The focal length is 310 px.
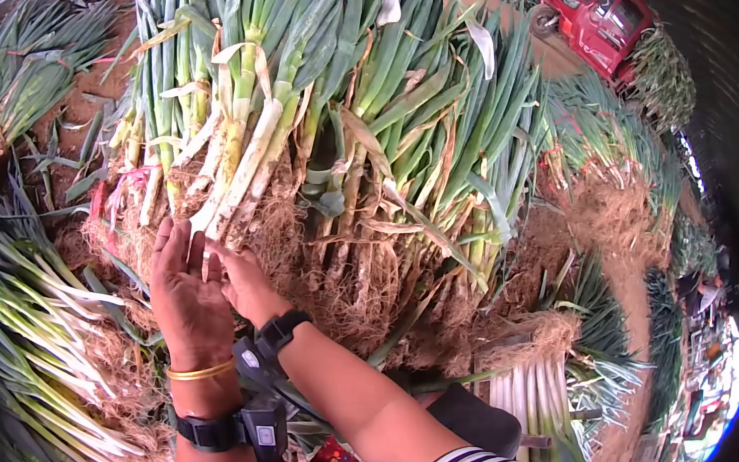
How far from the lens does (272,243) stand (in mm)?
494

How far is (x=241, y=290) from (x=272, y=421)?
7.70 inches

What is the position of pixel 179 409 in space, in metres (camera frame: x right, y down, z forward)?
(-0.150, 0.160, 0.194)

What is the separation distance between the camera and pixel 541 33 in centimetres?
278.2

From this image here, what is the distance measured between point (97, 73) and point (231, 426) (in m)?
1.286

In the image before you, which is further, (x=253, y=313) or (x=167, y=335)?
(x=253, y=313)

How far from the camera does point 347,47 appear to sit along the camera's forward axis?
50.8cm

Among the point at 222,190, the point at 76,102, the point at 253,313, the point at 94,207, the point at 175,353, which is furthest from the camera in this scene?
the point at 76,102

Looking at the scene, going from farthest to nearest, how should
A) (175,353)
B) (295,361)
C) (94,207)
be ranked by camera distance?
(94,207), (295,361), (175,353)

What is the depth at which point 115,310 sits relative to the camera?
51.9 centimetres

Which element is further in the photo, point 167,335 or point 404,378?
point 404,378

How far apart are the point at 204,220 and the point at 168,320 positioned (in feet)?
0.825

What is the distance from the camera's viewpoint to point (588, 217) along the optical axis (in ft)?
4.703

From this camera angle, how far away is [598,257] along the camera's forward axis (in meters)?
1.423

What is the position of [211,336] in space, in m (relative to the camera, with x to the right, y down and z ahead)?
(-0.123, 0.090, 0.217)

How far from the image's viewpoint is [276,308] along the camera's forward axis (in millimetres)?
350

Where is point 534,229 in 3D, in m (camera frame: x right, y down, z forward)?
(0.766, 0.015, 1.285)

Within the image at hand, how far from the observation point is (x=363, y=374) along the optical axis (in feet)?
0.991

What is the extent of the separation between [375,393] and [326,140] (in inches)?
17.77

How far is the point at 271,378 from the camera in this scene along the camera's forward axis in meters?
0.329

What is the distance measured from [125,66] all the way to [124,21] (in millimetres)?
297

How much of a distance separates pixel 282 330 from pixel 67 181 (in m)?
0.877

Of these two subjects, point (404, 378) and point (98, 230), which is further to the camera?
point (404, 378)
